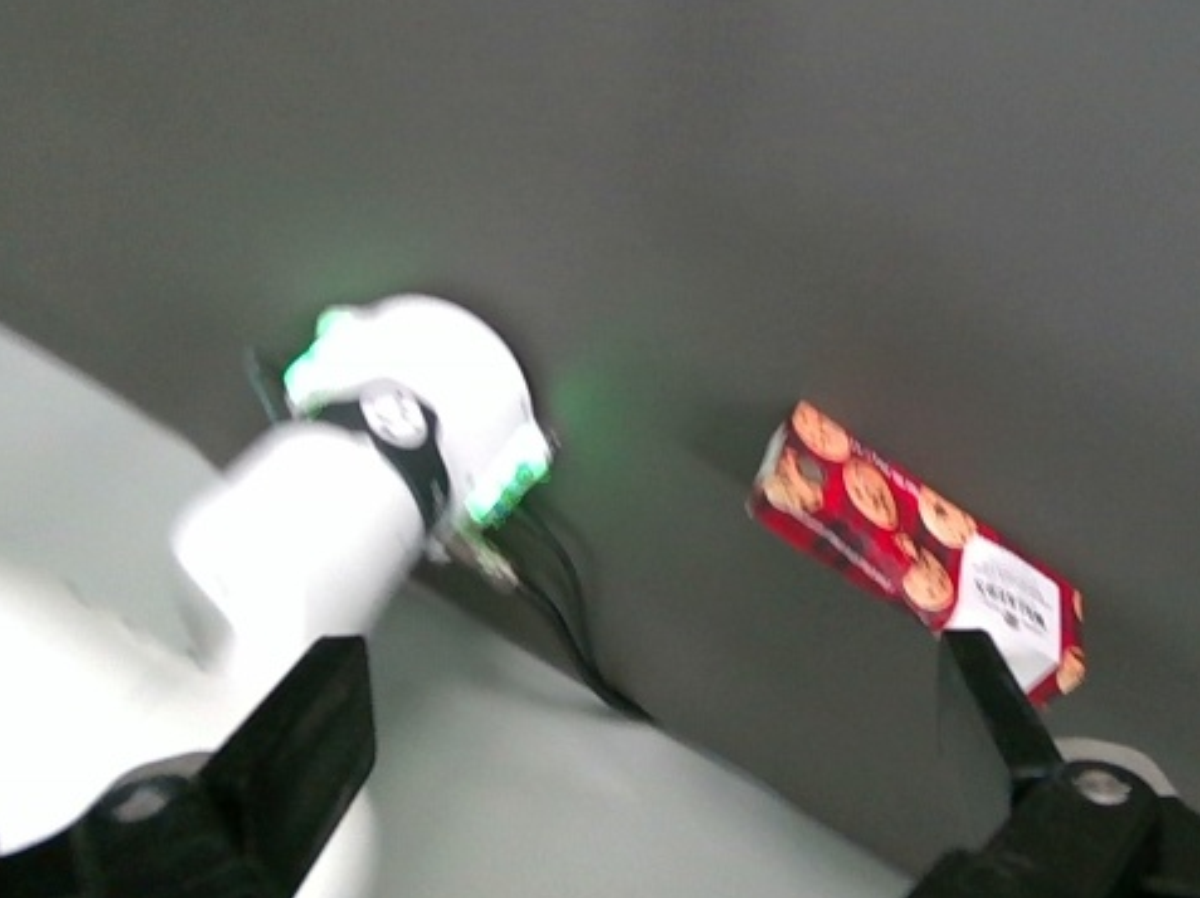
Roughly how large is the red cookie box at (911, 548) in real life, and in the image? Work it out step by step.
Actual span ≈ 24.1 cm
Opposite edges: (769, 452), (1083, 666)
Apparent span = √((1083 - 769)² + (666 - 452)²) = 380 px
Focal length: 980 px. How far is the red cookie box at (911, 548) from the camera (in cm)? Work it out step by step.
Depth = focal length · actual span / apparent span = 980 · 24.1 / 380 = 62.2 cm
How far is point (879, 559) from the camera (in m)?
0.60
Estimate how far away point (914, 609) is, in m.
0.60
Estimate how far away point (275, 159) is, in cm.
66.5
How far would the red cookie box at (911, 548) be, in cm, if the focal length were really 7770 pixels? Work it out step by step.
Depth = focal length · actual span / apparent span = 7770 · 24.1 / 380 = 492.8 cm
